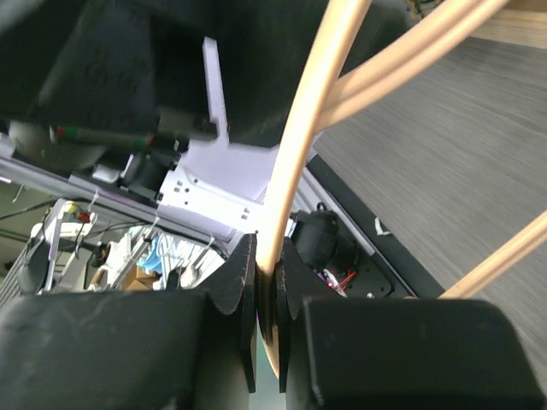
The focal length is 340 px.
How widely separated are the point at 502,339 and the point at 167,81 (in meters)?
0.142

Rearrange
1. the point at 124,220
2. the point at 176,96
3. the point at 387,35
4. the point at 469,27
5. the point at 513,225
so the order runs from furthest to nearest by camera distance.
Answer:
the point at 124,220 → the point at 513,225 → the point at 176,96 → the point at 387,35 → the point at 469,27

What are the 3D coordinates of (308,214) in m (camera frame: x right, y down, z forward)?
(0.047, 0.014, 0.471)

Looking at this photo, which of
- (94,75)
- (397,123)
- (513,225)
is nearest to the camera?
(94,75)

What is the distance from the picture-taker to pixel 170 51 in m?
0.140

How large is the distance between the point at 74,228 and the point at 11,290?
0.155 meters

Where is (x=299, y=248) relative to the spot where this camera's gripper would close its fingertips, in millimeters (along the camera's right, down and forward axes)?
(37, 44, 315)

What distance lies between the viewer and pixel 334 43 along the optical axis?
6.5cm

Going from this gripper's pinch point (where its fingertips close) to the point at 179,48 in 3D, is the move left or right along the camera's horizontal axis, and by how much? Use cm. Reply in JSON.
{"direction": "left", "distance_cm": 3.8}

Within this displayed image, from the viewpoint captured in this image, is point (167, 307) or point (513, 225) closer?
point (167, 307)

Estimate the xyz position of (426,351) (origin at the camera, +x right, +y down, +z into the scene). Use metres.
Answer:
(0.014, 0.014, 0.031)

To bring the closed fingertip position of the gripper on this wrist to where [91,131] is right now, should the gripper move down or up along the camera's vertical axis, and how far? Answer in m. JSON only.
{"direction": "up", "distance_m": 0.042}

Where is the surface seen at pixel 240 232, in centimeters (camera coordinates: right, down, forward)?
(-8.5, 7.0, 83.9)

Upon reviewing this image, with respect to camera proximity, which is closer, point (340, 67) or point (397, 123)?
point (340, 67)

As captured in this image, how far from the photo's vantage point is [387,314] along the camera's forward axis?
1.31 inches

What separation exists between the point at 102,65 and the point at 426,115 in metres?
0.558

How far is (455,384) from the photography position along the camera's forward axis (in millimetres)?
29

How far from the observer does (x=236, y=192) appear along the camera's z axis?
0.811 meters

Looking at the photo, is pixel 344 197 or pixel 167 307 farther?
pixel 344 197

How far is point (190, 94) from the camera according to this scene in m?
0.147

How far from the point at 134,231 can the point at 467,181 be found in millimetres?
1227

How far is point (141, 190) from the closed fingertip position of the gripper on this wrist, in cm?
36.6

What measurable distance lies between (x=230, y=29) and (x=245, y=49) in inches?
0.55

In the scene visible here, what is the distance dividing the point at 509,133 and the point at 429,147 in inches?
4.34

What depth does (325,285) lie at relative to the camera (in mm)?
89

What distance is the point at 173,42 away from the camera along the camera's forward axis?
0.457 ft

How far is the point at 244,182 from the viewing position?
0.803 m
